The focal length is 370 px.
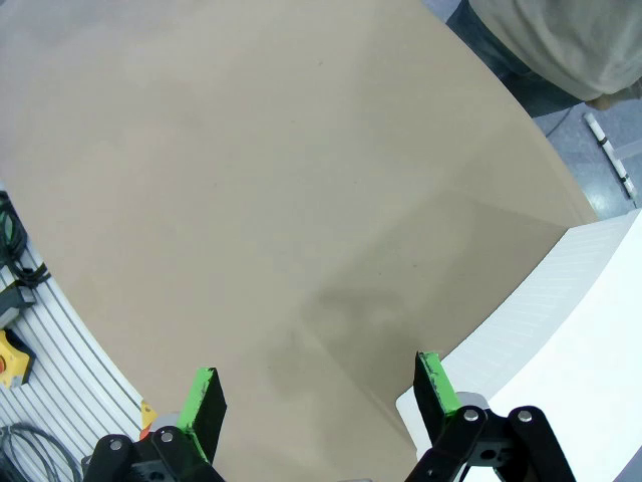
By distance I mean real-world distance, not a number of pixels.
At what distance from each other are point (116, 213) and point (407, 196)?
348mm

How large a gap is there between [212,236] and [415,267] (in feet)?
0.73

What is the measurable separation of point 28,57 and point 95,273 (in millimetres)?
458

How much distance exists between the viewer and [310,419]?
0.38m

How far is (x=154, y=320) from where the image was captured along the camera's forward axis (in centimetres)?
40.7

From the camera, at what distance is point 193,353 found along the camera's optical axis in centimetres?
40.0

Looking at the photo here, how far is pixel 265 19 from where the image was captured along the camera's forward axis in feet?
1.27

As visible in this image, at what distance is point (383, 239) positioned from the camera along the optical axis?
37.0 cm

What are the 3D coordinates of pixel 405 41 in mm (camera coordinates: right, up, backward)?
(103, 240, -363)

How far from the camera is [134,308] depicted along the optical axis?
0.41 metres

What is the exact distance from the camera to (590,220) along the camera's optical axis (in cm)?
33.5

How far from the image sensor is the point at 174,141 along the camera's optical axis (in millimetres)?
403

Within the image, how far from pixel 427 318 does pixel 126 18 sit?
58.0cm

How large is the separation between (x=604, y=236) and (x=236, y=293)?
377mm

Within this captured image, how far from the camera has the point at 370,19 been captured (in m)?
0.37

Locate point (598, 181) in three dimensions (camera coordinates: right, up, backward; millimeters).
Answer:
(1186, 298, -1193)

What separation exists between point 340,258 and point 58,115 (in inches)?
18.52

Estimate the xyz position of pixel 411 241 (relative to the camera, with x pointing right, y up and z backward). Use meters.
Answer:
(0.099, 0.011, -0.366)
